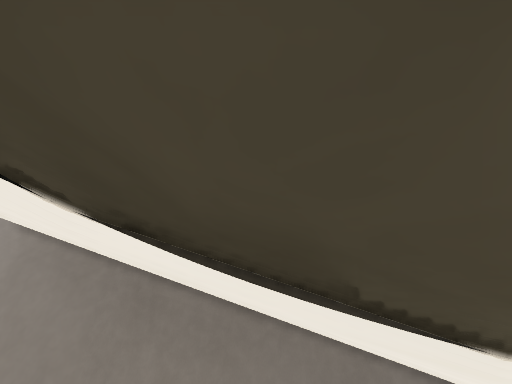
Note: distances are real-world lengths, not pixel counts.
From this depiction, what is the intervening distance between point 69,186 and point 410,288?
1.027 m

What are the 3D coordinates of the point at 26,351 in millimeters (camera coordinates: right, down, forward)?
(-909, 632, 755)

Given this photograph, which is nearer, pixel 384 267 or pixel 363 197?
pixel 363 197

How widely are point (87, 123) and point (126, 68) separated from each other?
0.162 metres

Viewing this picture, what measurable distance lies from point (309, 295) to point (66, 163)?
1007mm

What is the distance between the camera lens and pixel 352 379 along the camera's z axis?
75.8cm

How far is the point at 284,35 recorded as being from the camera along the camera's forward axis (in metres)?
0.125

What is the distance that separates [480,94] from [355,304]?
94.1cm

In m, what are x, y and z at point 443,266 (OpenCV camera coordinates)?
(0.310, 0.123, 0.316)

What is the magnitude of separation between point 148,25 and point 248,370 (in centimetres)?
103.7

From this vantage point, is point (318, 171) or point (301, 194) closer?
point (318, 171)

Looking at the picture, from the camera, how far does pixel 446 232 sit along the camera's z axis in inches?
9.49

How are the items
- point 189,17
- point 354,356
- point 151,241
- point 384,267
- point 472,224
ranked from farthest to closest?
point 151,241 > point 354,356 > point 384,267 > point 472,224 > point 189,17

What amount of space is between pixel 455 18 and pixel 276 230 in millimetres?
356

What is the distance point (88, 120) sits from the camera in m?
0.276

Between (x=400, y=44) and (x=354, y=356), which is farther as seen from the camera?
(x=354, y=356)

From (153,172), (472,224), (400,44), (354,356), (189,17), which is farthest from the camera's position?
(354,356)

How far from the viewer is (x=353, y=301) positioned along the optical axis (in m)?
0.786

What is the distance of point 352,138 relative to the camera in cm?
17.2

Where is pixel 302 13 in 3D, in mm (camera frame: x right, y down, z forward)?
(28, -106, 114)

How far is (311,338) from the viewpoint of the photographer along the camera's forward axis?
2.691ft

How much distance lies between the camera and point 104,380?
0.723 metres

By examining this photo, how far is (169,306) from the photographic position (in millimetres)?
856
